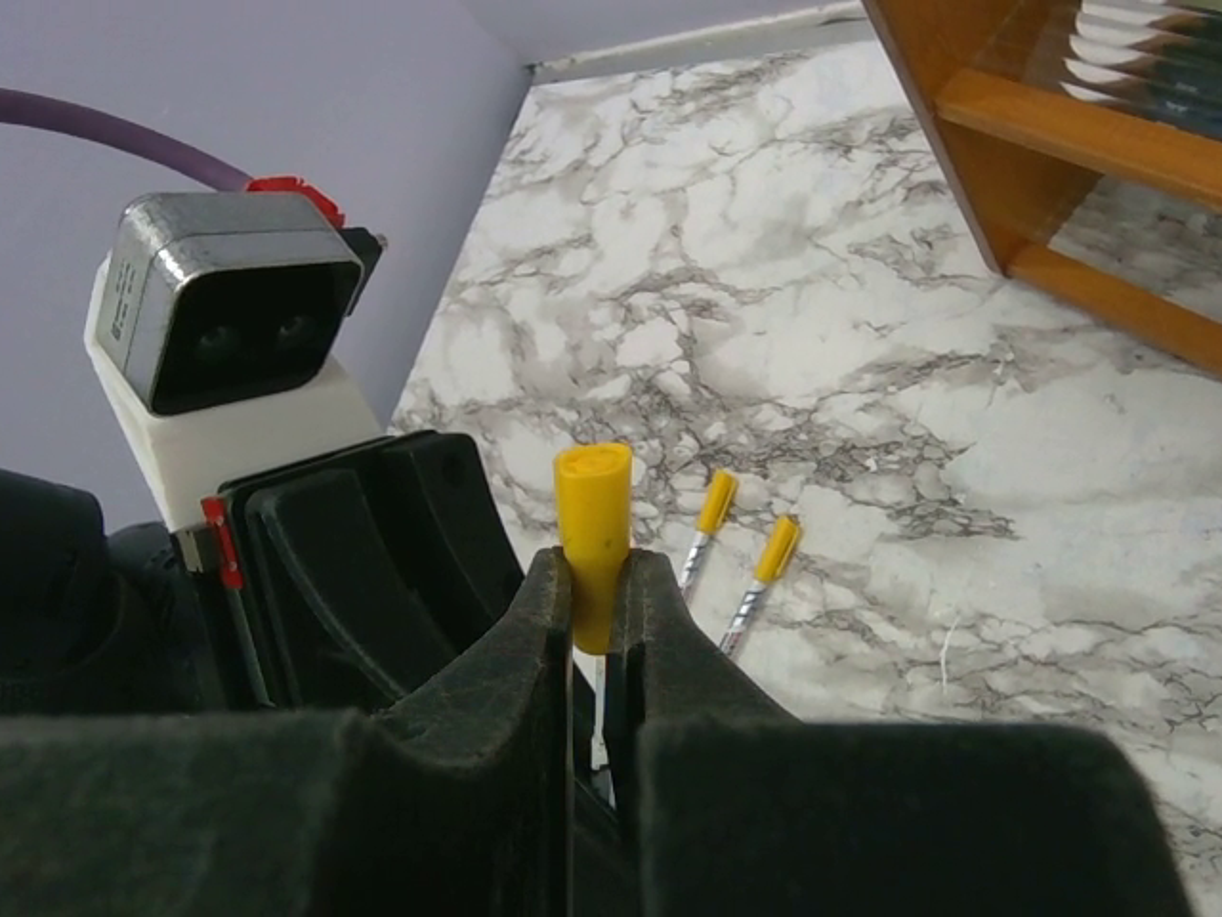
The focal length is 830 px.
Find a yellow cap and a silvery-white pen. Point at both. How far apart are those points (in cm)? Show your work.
Yellow cap: at (590, 467), depth ≈ 13.0 cm
Silvery-white pen: at (720, 491), depth ≈ 52.3 cm
Gap in the image plane ≈ 5.8 cm
Depth gap = 52.3 − 13.0 = 39.3 cm
Total distance = √(gap in the image plane² + depth gap²) = √(5.8² + 39.3²) = 39.7 cm
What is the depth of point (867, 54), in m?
0.581
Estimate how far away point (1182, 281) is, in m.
0.415
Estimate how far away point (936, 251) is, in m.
0.502
